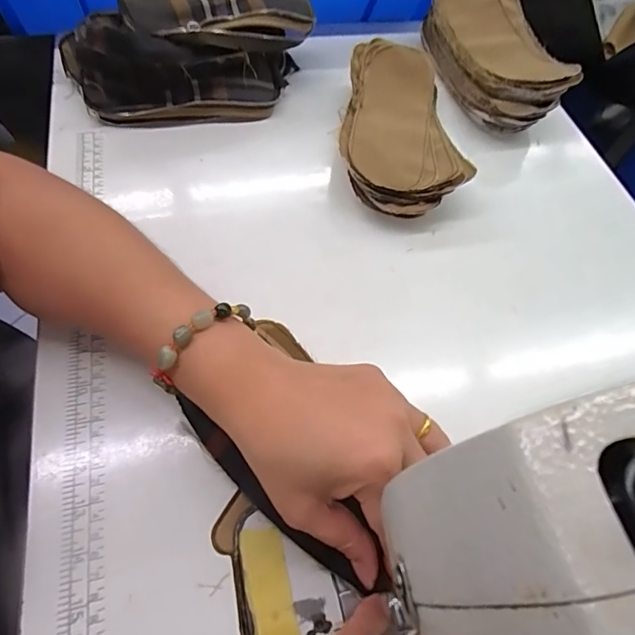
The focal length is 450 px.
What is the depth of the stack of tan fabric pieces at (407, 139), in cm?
43.0
